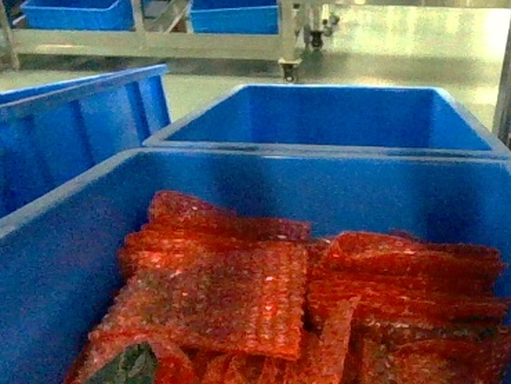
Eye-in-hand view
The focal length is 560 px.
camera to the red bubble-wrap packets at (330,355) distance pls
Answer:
0.332 m
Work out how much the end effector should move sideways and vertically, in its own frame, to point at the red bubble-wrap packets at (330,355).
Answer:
0.008 m to the left and 0.156 m down
